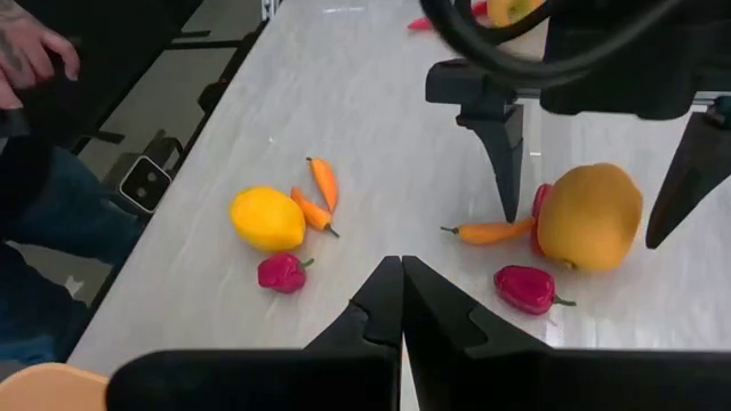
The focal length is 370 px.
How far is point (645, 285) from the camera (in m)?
0.241
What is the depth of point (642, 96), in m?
0.133
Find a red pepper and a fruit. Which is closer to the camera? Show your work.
Red pepper: at (523, 283), depth ≈ 23.6 cm
Fruit: at (265, 212), depth ≈ 27.6 cm
Depths: 23.6 < 27.6
Closer: red pepper
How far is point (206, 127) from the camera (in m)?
0.416
